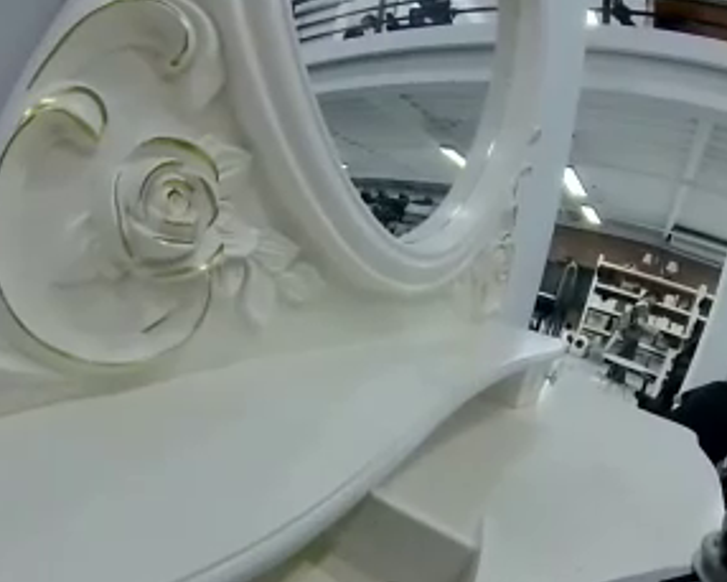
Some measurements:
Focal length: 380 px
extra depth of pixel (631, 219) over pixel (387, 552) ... 3.809 m
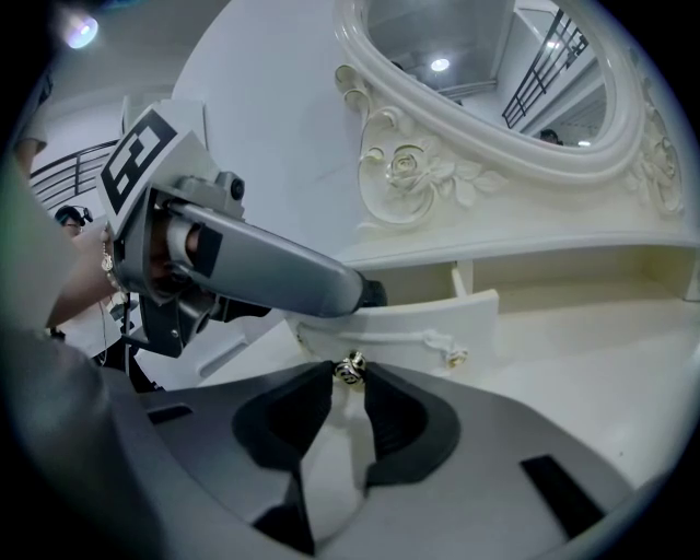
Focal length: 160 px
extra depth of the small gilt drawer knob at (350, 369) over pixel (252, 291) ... 0.042 m
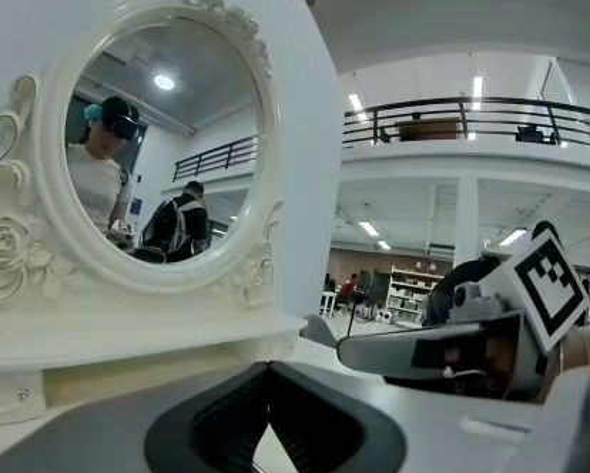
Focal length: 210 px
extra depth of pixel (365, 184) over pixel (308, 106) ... 2.538 m
